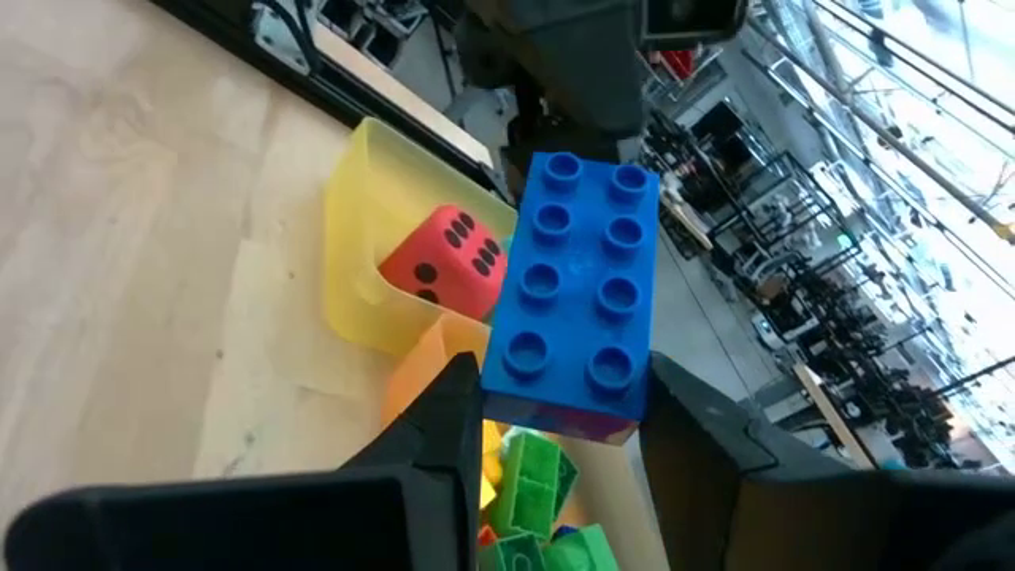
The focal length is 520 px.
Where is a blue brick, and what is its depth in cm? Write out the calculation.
Pixel: (565, 367)
Edge pixels: (503, 283), (650, 309)
Size in the image = sqrt((650 - 503)^2 + (309 - 283)^2) = 149 px
Actual size ≈ 3.1 cm
Distance from the camera = focal length * actual size / size in the image = 520 * 3.1 / 149 = 10.8 cm
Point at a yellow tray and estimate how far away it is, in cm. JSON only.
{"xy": [392, 181], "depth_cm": 45.8}
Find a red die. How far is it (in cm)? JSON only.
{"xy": [446, 264], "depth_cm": 35.6}
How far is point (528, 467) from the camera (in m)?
0.345
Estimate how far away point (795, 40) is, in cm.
489.4
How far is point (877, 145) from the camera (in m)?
4.586
